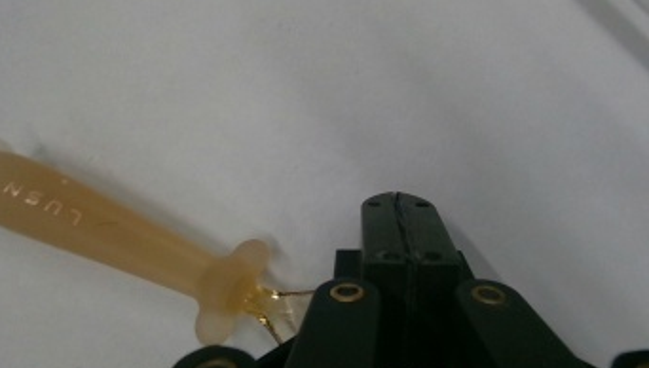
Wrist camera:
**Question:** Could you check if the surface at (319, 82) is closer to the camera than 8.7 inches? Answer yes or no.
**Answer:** Yes

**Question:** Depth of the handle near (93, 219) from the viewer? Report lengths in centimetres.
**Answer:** The depth is 11.2 centimetres.

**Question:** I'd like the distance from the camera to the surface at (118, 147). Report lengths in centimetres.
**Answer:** 12.1 centimetres from the camera.

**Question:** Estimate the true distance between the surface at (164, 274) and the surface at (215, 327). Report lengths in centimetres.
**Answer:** Straight line: 2.0 centimetres.

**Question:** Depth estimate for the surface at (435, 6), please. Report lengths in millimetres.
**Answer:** Approximately 128 millimetres.

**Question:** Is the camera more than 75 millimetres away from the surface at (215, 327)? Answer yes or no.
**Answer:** Yes

